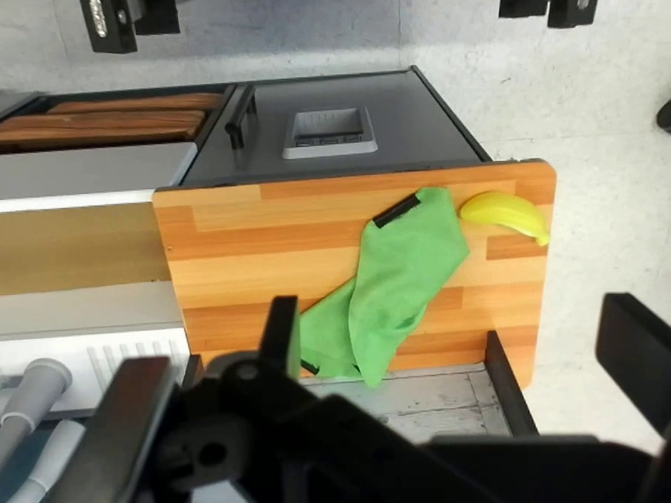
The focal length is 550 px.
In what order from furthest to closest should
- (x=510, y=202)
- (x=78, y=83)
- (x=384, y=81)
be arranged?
(x=78, y=83) → (x=384, y=81) → (x=510, y=202)

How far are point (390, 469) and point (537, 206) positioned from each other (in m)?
0.49

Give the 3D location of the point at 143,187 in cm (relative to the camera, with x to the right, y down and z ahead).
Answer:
(-19.9, -6.7, 58.7)

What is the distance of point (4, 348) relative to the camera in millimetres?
660

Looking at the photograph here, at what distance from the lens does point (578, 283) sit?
1.25 m

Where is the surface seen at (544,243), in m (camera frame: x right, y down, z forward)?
(0.207, -0.007, 0.537)

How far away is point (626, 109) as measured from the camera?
1049 mm

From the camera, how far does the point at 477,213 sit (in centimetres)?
52.5

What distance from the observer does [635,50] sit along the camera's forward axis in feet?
3.27

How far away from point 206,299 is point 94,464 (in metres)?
0.54

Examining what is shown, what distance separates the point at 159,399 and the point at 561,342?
1373 mm

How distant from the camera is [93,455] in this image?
87 millimetres

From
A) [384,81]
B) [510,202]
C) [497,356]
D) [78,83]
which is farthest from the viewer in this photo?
[78,83]

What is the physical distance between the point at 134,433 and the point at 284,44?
99.4cm

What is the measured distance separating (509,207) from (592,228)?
77.4 cm

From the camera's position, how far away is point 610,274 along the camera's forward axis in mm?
1232

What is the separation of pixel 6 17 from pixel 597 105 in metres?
1.08

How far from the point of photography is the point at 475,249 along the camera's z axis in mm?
575

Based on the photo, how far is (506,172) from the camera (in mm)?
521

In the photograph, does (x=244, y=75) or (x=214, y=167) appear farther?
(x=244, y=75)

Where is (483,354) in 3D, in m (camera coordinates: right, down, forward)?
(0.173, 0.120, 0.640)

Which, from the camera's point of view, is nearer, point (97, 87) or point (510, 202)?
point (510, 202)

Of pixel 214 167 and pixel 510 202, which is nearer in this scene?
pixel 510 202
